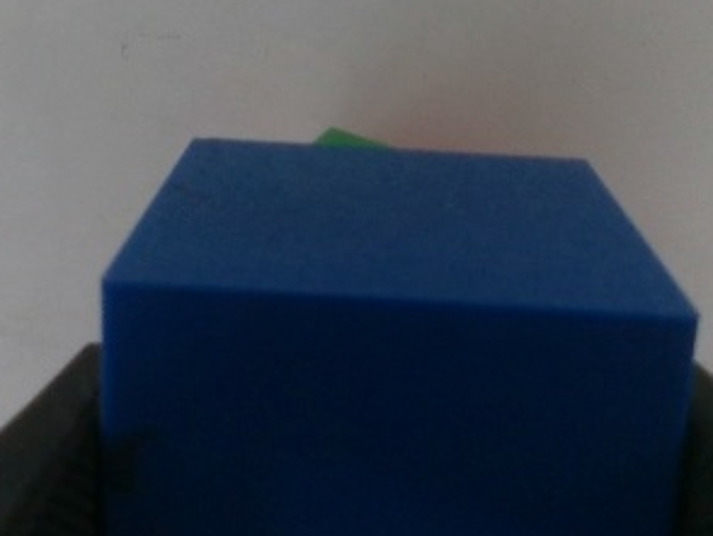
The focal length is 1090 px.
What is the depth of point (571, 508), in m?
0.102
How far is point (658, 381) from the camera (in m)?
0.098
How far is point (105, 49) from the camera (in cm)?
24.1
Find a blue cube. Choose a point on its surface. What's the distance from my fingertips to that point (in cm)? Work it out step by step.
Where the fingertips would meet: at (364, 437), depth ≈ 11.9 cm
Blue cube: at (401, 355), depth ≈ 10.1 cm
Ahead = object depth - fingertip depth = 10.1 - 11.9 = -1.8 cm
Right of the fingertips ≈ 0.2 cm
Down from the fingertips ≈ -1.2 cm
Distance = √(ahead² + right² + down²) = √((-1.8)² + 0.2² + (-1.2)²) = 2.2 cm
